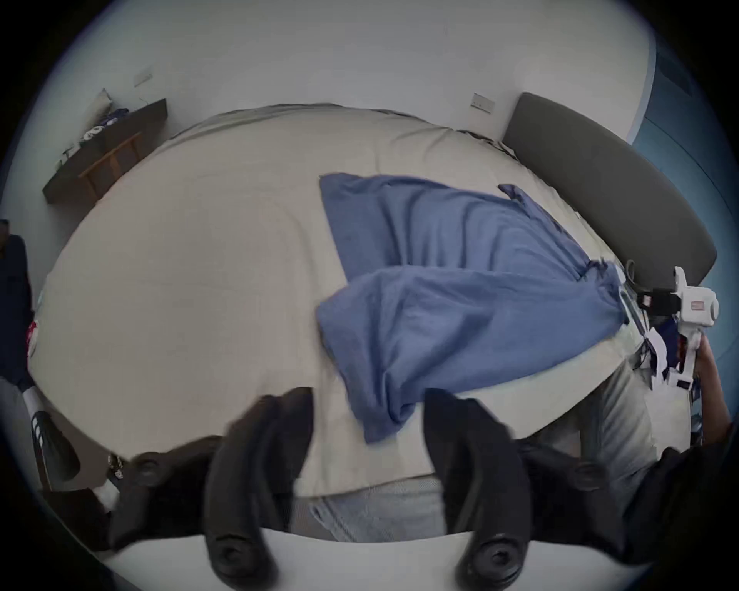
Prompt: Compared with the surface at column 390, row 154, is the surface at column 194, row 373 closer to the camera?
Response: yes

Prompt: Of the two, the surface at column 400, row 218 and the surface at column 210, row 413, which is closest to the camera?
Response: the surface at column 210, row 413

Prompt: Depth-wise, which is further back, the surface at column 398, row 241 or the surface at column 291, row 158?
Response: the surface at column 291, row 158

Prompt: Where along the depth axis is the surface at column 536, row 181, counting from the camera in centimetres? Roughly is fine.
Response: roughly 77 centimeters

